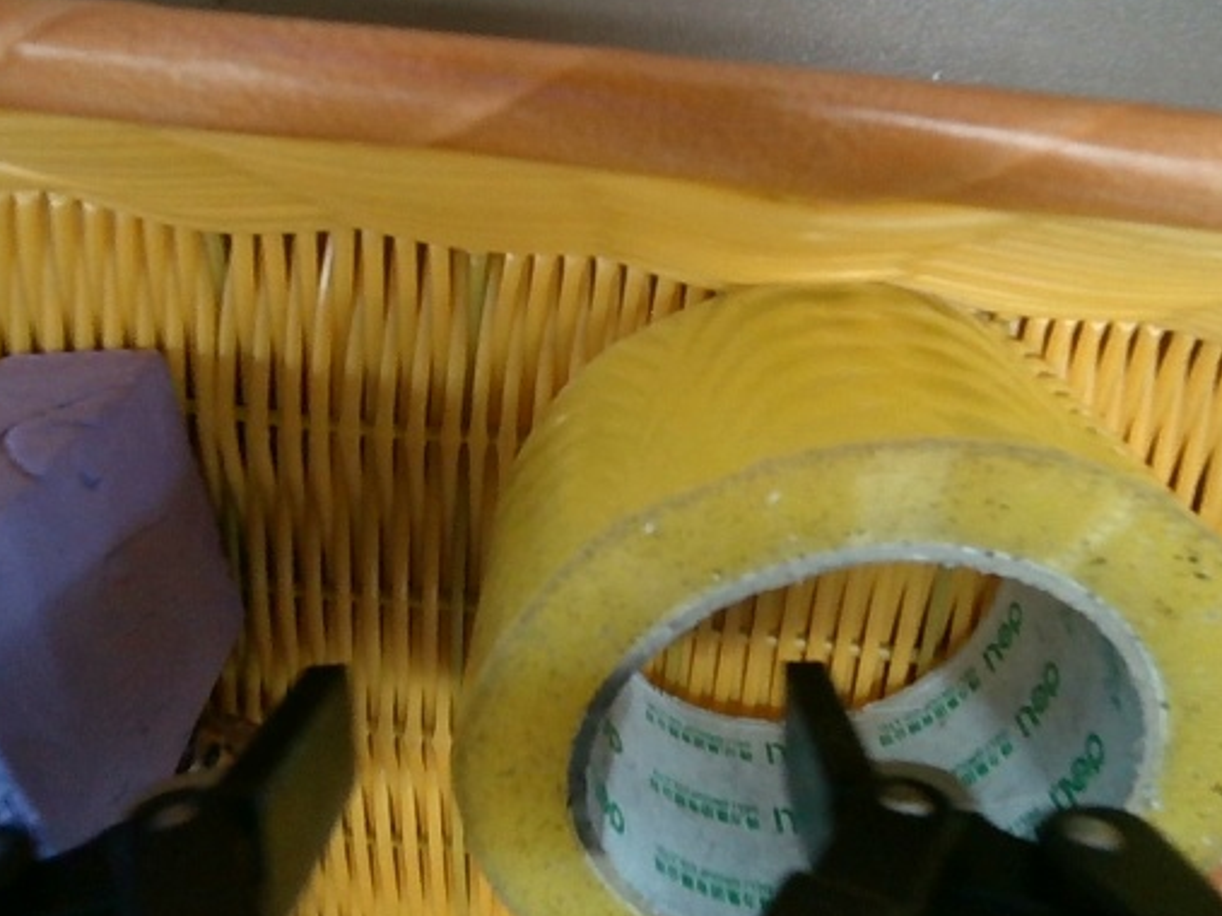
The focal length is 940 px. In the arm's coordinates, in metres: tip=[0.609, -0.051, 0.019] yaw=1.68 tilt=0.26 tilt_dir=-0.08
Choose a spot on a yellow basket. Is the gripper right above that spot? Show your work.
Yellow basket: pixel (348, 254)
Where the gripper would land: (567, 692)
Offset right in the picture ≈ -0.034 m
Offset up in the picture ≈ 0.076 m
Picture right, in the arm's axes = (cos(yaw), sin(yaw)) = (cos(1.68), sin(1.68)) = (-0.109, 0.994)
Picture up, in the arm's axes = (-sin(yaw), cos(yaw)) = (-0.994, -0.109)
Move = offset right × picture right + offset up × picture up = -0.034 × (-0.109, 0.994) + 0.076 × (-0.994, -0.109) = (-0.072, -0.042) m
Goal = tip + move = (0.609, -0.051) + (-0.072, -0.042) = (0.537, -0.093) m
Length of the move = √((-0.072)² + (-0.042)²) = 0.083 m
Lined up (within 0.02 m)? 0.083 ≥ 0.02, so no
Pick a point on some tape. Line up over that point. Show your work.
Tape: pixel (782, 435)
Where the gripper would land: (567, 692)
Offset right in the picture ≈ 0.030 m
Offset up in the picture ≈ 0.066 m
Picture right, in the arm's axes = (cos(yaw), sin(yaw)) = (cos(1.68), sin(1.68)) = (-0.109, 0.994)
Picture up, in the arm's axes = (-sin(yaw), cos(yaw)) = (-0.994, -0.109)
Move = offset right × picture right + offset up × picture up = 0.030 × (-0.109, 0.994) + 0.066 × (-0.994, -0.109) = (-0.069, 0.023) m
Goal = tip + move = (0.609, -0.051) + (-0.069, 0.023) = (0.540, -0.028) m
Length of the move = √((-0.069)² + 0.023²) = 0.073 m
Lined up to begin with (within 0.02 m)? 0.073 ≥ 0.02, so no
